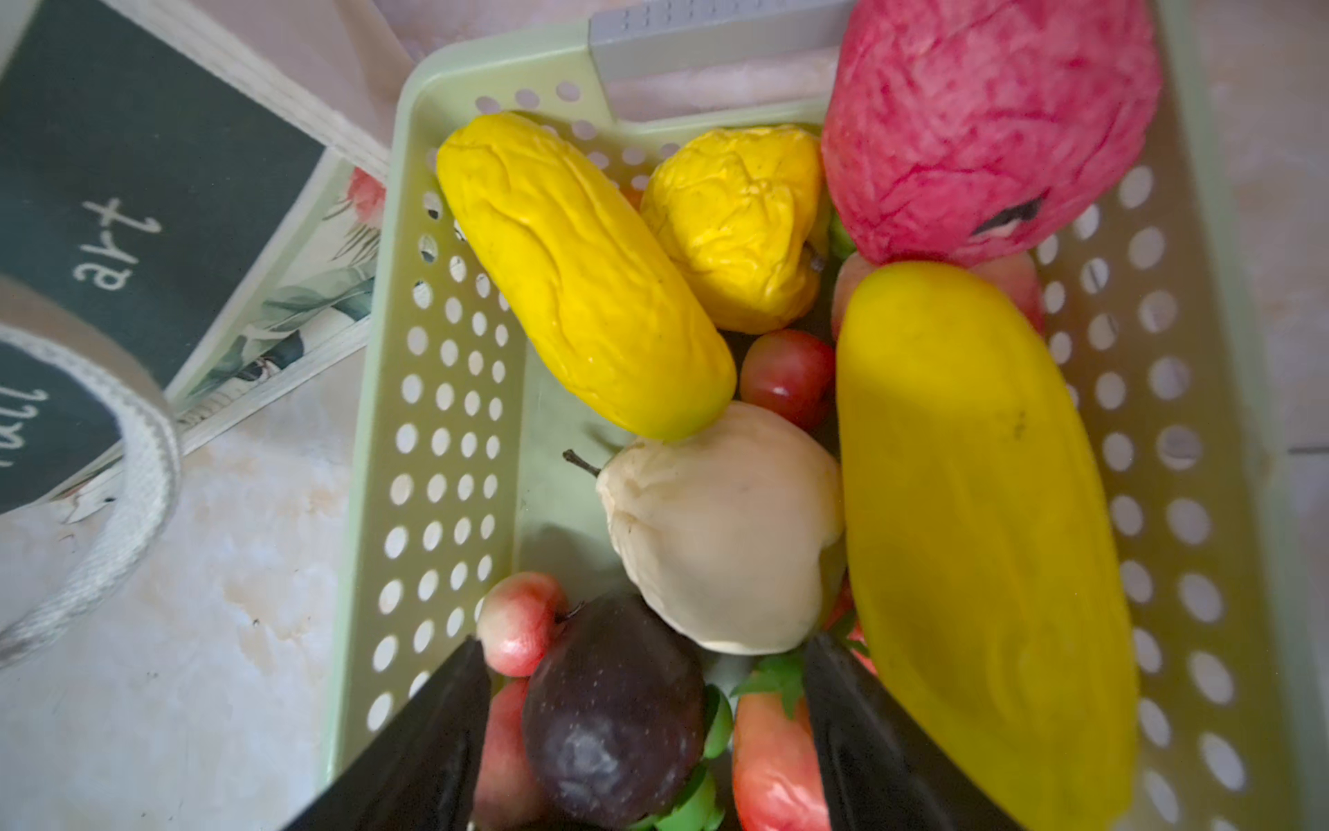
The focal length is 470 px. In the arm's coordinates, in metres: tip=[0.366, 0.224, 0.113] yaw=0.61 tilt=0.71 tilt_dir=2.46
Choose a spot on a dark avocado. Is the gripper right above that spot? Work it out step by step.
Dark avocado: pixel (616, 699)
Spot straight below the gripper: (672, 615)
Offset right in the image: about -0.017 m
Offset up in the image: about -0.022 m
Image right, in the arm's axes = (cos(yaw), sin(yaw)) = (cos(0.61), sin(0.61)) = (0.820, 0.573)
Image up, in the arm's axes = (-sin(yaw), cos(yaw)) = (-0.573, 0.820)
Move = offset right * image right + offset up * image up = -0.017 * (0.820, 0.573) + (-0.022) * (-0.573, 0.820) = (-0.001, -0.028) m
Target = tip + move = (0.366, 0.224) + (-0.001, -0.028) = (0.365, 0.196) m
Distance to move = sqrt((-0.001)^2 + (-0.028)^2) = 0.028 m
Lined up (within 0.02 m)? 0.028 >= 0.02, so no
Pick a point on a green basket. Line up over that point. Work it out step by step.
Green basket: pixel (473, 506)
Spot straight below the gripper: (672, 615)
Offset right in the image: about -0.082 m
Offset up in the image: about 0.028 m
Image right, in the arm's axes = (cos(yaw), sin(yaw)) = (cos(0.61), sin(0.61)) = (0.820, 0.573)
Image up, in the arm's axes = (-sin(yaw), cos(yaw)) = (-0.573, 0.820)
Move = offset right * image right + offset up * image up = -0.082 * (0.820, 0.573) + 0.028 * (-0.573, 0.820) = (-0.083, -0.024) m
Target = tip + move = (0.366, 0.224) + (-0.083, -0.024) = (0.283, 0.200) m
Distance to move = sqrt((-0.083)^2 + (-0.024)^2) = 0.086 m
Already lined up (within 0.02 m)? 0.086 >= 0.02, so no
